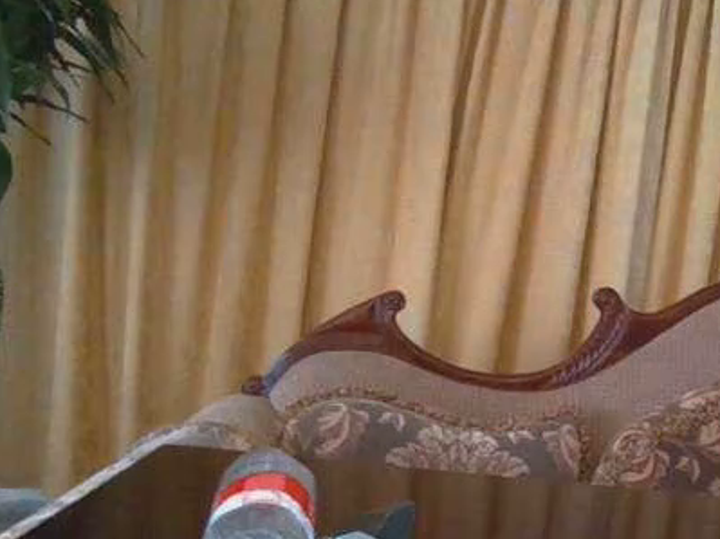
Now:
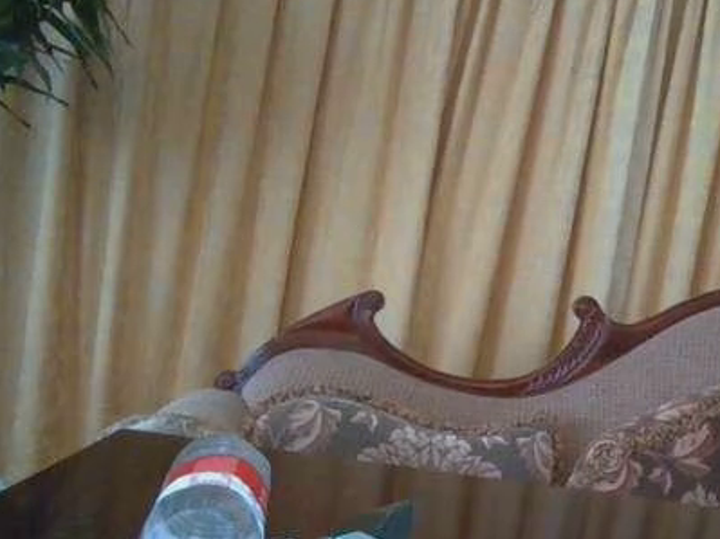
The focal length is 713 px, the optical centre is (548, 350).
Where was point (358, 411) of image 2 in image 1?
[385, 412]
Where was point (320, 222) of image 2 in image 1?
[337, 224]
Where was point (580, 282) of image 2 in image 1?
[598, 272]
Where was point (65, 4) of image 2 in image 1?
[79, 20]
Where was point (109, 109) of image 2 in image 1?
[125, 121]
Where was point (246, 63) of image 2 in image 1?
[257, 69]
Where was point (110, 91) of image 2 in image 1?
[126, 103]
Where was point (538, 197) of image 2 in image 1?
[553, 189]
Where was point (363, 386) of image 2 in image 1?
[388, 386]
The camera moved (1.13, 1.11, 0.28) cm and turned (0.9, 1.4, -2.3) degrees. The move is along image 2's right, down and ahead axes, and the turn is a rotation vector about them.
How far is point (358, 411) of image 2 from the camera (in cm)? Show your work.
Same point in image 1: (385, 412)
Lens distortion: small
With the camera's turn undone = (385, 412) rotated by (-0.9, -1.4, 2.3) degrees = (364, 417)
Parallax in x = 364 - 358 = 6 px, too small to triangulate
Depth ≈ 158.0 cm
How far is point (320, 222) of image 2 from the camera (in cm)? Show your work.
Same point in image 1: (337, 224)
Lens distortion: small
With the camera's turn undone = (337, 224) rotated by (-0.9, -1.4, 2.3) degrees = (324, 226)
Parallax in x = 324 - 320 = 4 px, too small to triangulate
Depth ≈ 227.1 cm
